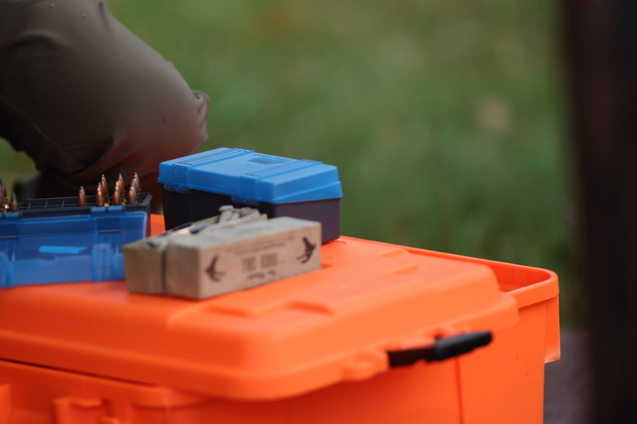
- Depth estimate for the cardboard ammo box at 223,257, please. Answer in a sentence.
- I'd estimate 96.6 cm.
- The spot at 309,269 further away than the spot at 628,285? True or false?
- True
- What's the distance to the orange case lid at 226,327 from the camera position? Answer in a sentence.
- It's 93.3 cm away.
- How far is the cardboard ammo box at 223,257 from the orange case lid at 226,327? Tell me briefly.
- 5.5 cm or so.
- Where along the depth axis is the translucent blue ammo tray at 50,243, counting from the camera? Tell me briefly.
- Somewhere near 105.8 cm.
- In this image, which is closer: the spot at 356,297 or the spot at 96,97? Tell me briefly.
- The spot at 356,297.
